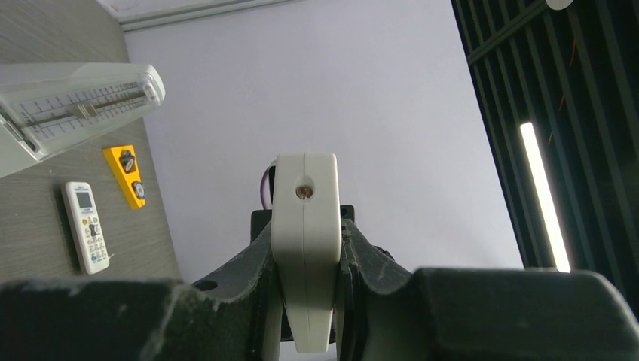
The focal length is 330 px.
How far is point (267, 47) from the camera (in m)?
0.898
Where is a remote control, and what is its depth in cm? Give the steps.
Pixel: (78, 195)
Edges: (74, 182), (97, 272)
Size in the image = √((97 − 74)² + (272 − 182)²) = 93 px
Actual size ≈ 13.0 cm
Depth = focal length × actual size ÷ size in the image = 330 × 13.0 ÷ 93 = 46.1 cm
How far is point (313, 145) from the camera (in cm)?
89.6
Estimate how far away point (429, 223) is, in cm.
91.5
